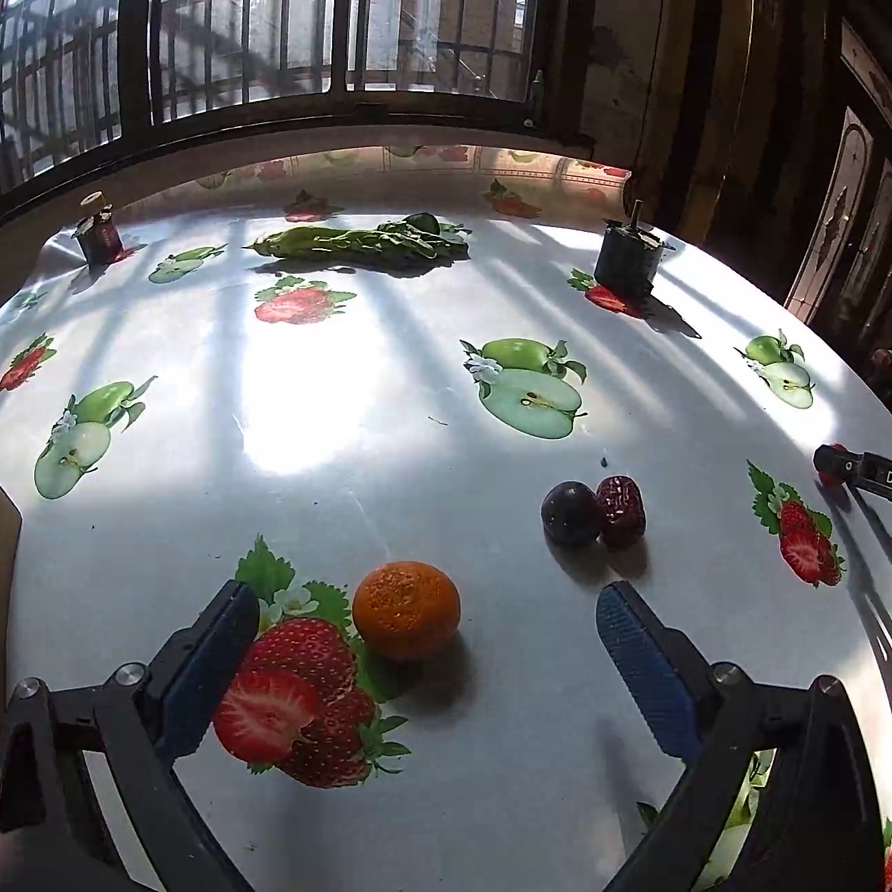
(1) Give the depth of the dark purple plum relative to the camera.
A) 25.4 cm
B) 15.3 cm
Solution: B
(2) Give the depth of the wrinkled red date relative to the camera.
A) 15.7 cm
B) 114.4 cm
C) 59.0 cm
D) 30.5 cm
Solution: A
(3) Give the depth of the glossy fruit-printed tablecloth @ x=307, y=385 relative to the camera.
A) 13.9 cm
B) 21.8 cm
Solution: B
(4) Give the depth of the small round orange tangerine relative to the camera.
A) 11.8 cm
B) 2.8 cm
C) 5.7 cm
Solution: A
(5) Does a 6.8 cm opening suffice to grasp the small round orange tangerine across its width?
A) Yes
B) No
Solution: A
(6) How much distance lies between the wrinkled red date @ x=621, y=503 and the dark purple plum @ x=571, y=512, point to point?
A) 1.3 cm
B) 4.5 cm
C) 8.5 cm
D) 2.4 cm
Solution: D
